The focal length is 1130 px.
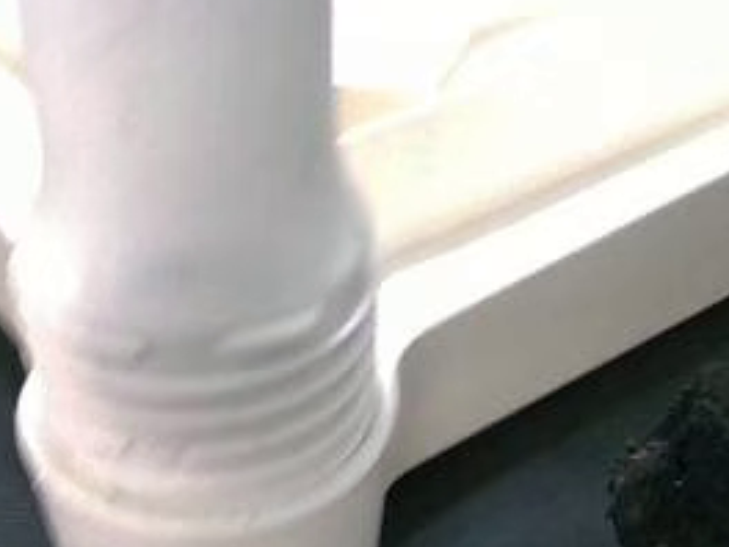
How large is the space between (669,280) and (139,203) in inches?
5.28

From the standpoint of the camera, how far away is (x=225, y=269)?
122 millimetres

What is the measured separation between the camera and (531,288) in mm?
197

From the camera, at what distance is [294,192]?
121mm

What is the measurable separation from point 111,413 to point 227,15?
5.4 cm

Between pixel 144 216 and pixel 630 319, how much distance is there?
5.01 inches

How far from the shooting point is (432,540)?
0.19 m

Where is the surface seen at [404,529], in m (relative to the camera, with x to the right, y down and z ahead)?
(0.007, 0.044, 0.191)

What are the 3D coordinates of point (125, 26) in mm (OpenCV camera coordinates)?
(-22, -22, 104)

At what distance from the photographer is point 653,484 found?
100 millimetres

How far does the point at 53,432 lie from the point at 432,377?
0.07 meters

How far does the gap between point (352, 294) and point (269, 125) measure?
29 mm

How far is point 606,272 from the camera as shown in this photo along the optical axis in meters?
0.21

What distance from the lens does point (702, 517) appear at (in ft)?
0.30

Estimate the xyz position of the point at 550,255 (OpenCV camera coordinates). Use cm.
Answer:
(3.1, -0.2, 20.0)

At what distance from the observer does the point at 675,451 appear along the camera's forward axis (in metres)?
0.10

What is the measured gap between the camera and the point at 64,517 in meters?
0.15

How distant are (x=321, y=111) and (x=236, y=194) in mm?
13
